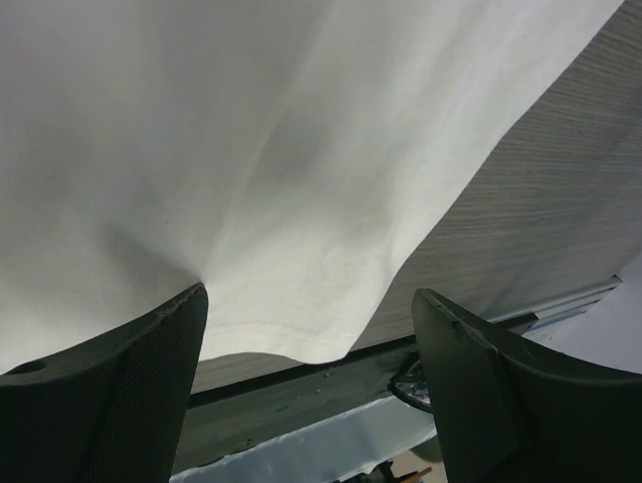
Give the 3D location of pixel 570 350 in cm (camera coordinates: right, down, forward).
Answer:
(40.6, 17.8, 63.8)

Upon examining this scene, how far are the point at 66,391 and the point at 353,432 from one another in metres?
0.392

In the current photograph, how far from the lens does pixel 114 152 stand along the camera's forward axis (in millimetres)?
104

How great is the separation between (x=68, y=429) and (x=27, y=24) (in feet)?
0.249

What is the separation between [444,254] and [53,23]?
21.1 cm

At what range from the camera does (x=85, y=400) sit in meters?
0.067

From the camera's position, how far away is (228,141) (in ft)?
0.383

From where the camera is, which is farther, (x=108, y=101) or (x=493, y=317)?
(x=493, y=317)

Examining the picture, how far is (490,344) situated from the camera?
87mm

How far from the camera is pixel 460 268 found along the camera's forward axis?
265 millimetres

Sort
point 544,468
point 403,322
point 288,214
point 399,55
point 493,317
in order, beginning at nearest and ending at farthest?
1. point 544,468
2. point 399,55
3. point 288,214
4. point 403,322
5. point 493,317

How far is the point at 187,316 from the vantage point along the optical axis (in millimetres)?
121

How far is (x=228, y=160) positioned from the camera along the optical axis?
12.2cm

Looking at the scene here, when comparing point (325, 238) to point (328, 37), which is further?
point (325, 238)

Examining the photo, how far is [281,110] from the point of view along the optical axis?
11.7cm

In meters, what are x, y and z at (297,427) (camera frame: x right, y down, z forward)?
(-0.022, 0.174, 0.369)

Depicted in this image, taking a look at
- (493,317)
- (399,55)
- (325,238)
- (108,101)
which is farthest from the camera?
(493,317)

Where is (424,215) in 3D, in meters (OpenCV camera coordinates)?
(0.051, -0.013, 0.195)

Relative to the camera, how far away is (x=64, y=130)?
9.4cm

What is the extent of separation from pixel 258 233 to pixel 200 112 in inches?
2.20

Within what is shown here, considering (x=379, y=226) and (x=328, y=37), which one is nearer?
(x=328, y=37)

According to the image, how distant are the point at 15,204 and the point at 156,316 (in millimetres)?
46
